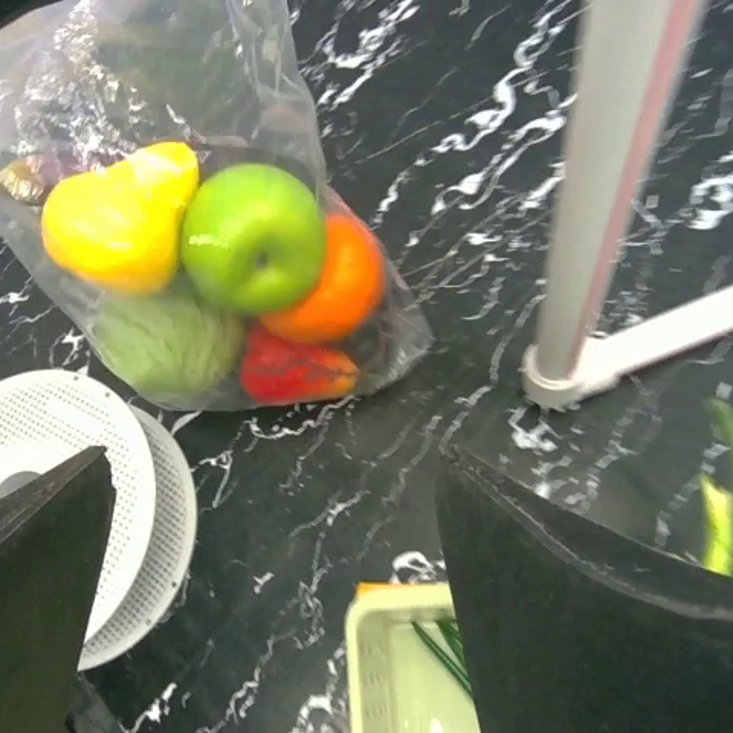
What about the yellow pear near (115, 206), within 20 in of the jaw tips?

Yes.

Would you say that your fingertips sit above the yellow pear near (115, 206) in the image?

No.

